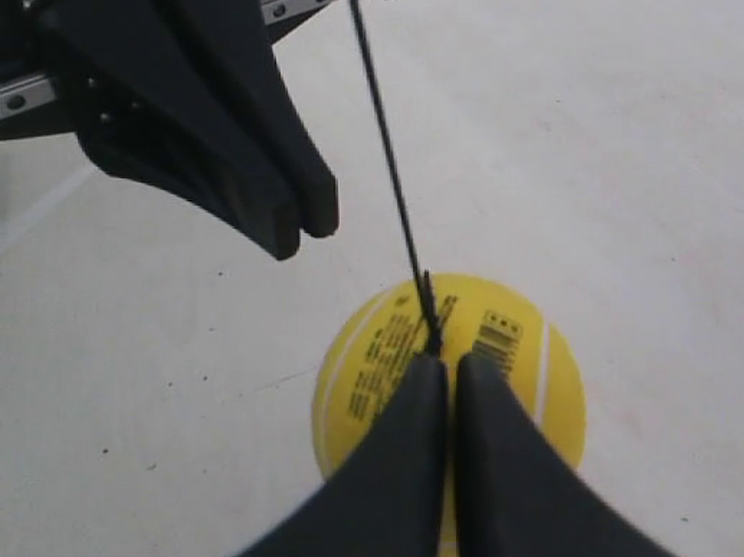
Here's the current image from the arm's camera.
In the direction the gripper is pointing, how far off is the ball, in millimeters? Number only. 7
In the gripper's own coordinates, how far up or down is the ball from its approach axis, in millimeters? Number only. Positive means down. -12
